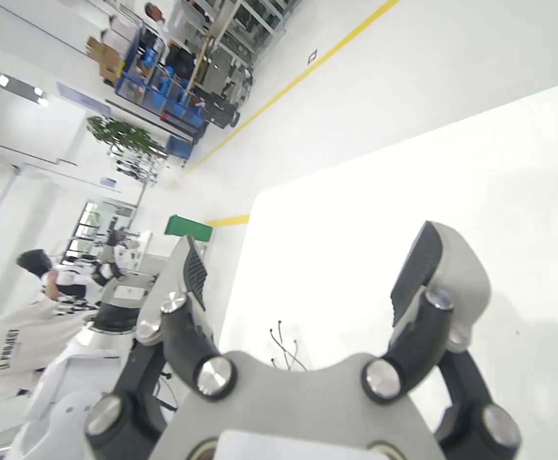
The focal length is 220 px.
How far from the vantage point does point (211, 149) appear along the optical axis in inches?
161.78

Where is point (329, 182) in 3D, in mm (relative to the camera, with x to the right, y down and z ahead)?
(109, -101, 458)

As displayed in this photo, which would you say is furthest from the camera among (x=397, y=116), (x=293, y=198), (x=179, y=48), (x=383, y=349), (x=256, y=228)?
(x=179, y=48)

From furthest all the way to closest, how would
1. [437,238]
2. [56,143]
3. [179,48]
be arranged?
[56,143] > [179,48] > [437,238]

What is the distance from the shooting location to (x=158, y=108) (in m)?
4.533

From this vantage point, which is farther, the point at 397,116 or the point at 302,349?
the point at 397,116

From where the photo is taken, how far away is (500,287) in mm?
202

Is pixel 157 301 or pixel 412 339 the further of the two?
pixel 157 301

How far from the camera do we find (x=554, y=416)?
159 mm

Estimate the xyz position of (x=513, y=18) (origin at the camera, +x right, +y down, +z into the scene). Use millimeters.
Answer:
(1013, -913, 803)

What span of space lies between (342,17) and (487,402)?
9.094 feet

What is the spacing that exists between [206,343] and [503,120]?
1.222 ft

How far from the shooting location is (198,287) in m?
0.105

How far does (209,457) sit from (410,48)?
1.814 meters

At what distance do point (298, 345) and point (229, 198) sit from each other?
2517 millimetres

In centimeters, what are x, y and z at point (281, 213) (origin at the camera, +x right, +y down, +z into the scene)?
(1.1, -4.3, 56.5)

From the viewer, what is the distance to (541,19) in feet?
2.364

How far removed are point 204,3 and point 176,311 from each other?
4.732 metres

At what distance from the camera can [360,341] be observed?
305mm

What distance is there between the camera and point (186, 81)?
13.600 feet

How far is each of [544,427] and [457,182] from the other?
242 mm

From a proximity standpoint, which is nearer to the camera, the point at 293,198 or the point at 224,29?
the point at 293,198

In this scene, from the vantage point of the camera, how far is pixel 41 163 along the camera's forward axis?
209.83 inches
